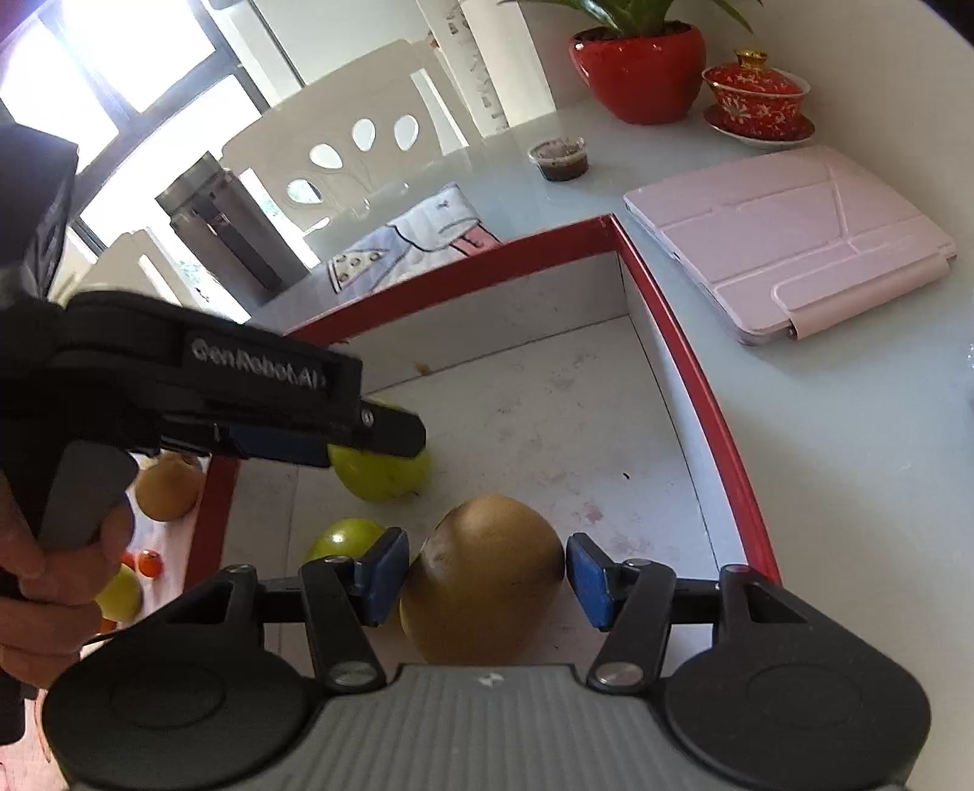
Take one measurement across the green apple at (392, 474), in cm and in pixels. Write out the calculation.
Real size ≈ 4.3 cm
Edges: (336, 473), (428, 476)
Apparent size = √((428 - 336)² + (476 - 473)²) = 92 px
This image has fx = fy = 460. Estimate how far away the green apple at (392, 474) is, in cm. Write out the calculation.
Depth = focal length · real size / apparent size = 460 · 4.3 / 92 = 21.5 cm
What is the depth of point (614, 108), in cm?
40.3
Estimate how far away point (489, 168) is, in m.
0.45
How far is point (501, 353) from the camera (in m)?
0.26
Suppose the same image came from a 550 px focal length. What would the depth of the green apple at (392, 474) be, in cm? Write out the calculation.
Depth = focal length · real size / apparent size = 550 · 4.3 / 92 = 25.7 cm
